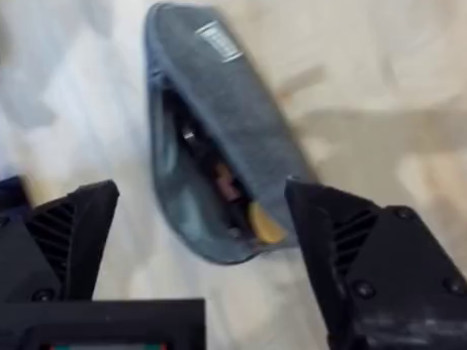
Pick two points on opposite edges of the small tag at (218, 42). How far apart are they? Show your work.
True span: about 3.7 cm
Endpoints: (205, 24), (231, 59)
Span in pixels = sqrt((231 - 205)^2 + (59 - 24)^2) = 44 px
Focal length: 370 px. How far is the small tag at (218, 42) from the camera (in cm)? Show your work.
Distance = focal length * true span / span in pixels = 370 * 3.7 / 44 = 31.1 cm
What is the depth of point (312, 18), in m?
0.317
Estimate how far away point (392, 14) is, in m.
0.298
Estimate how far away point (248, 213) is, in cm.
32.7
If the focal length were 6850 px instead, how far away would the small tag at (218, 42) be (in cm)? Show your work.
Distance = focal length * true span / span in pixels = 6850 * 3.7 / 44 = 576.0 cm
